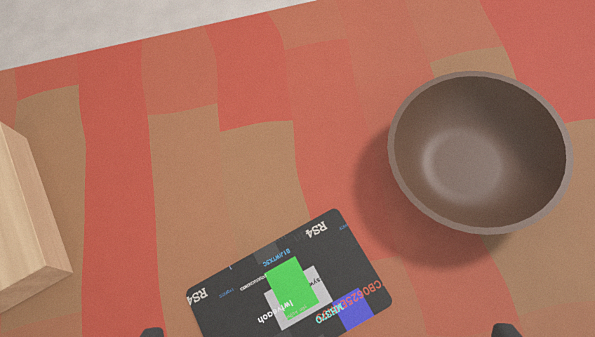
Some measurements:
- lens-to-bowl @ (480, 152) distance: 23.3 centimetres.
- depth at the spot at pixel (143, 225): 24.4 centimetres.
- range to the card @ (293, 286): 22.3 centimetres.
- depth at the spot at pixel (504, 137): 23.3 centimetres.
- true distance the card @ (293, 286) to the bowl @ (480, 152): 11.4 centimetres.
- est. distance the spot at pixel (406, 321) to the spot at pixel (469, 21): 17.0 centimetres.
